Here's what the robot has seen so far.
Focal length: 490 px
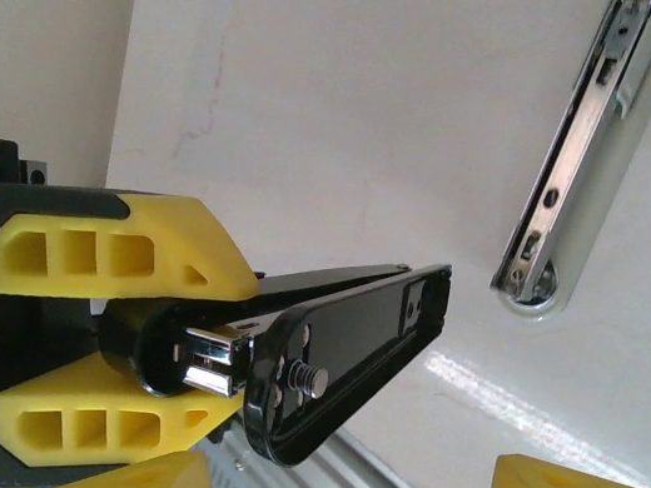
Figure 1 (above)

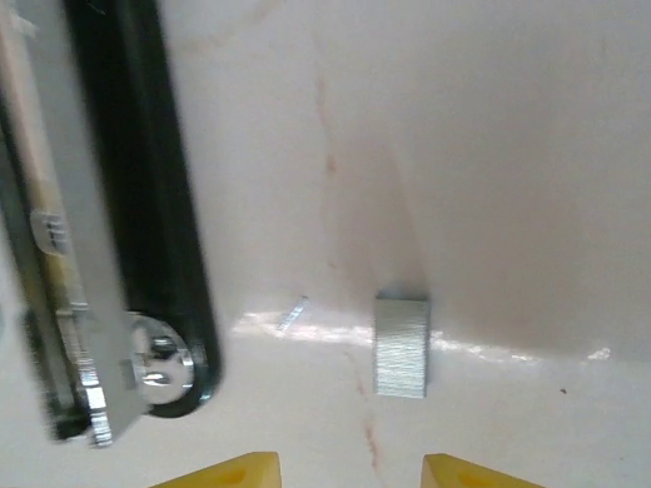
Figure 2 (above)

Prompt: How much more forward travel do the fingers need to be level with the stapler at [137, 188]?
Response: About 4 centimetres, forward only.

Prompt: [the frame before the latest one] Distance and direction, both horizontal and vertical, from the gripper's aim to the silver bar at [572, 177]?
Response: 10 centimetres right and 3 centimetres up should do it.

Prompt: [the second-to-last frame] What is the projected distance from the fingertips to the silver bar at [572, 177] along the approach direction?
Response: The silver bar at [572, 177] is 14 centimetres ahead.

